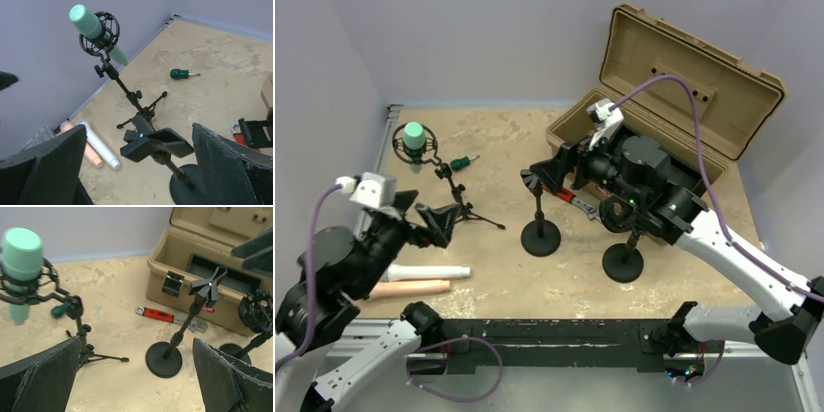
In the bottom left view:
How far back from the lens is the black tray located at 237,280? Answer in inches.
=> 26.8 in
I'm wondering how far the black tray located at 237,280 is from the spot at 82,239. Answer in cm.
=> 61.1 cm
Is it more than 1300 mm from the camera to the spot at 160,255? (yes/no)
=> No
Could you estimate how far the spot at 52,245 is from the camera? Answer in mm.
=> 690 mm
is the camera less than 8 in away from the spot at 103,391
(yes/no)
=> No
